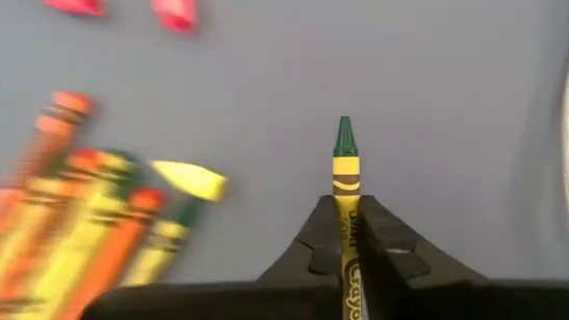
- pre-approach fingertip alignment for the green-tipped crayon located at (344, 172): 0.2 cm left, then 1.5 cm up
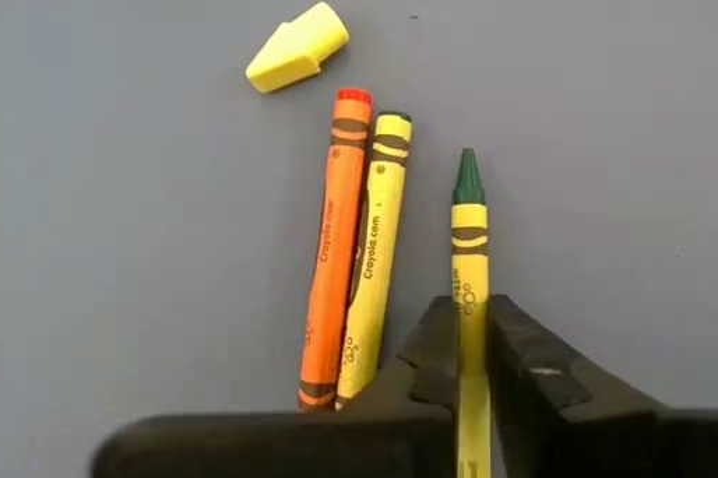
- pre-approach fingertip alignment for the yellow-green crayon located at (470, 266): 0.1 cm left, then 1.6 cm up
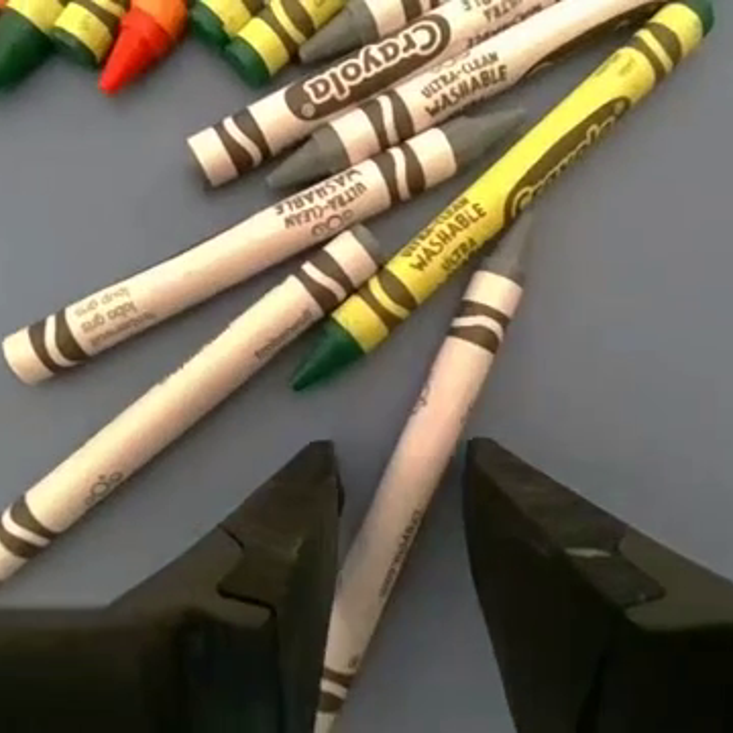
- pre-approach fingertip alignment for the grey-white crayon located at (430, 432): 0.3 cm right, then 1.0 cm up
